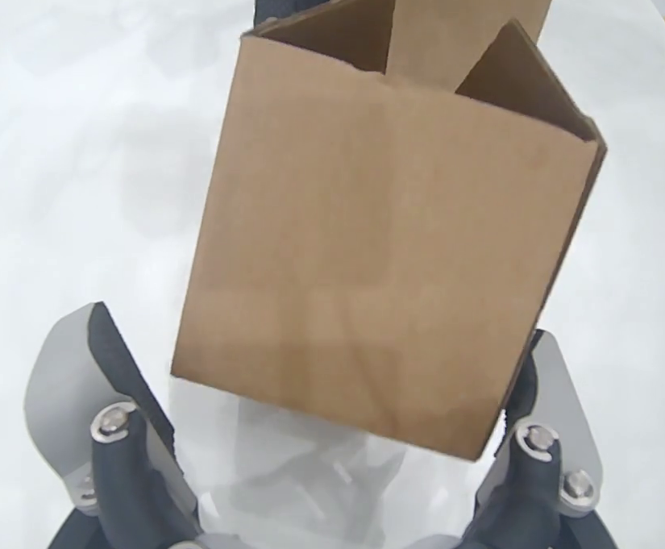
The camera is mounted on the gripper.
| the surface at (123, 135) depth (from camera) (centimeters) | 21.0 |
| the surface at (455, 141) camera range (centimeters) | 7.6 |
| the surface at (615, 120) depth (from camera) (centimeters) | 26.3 |
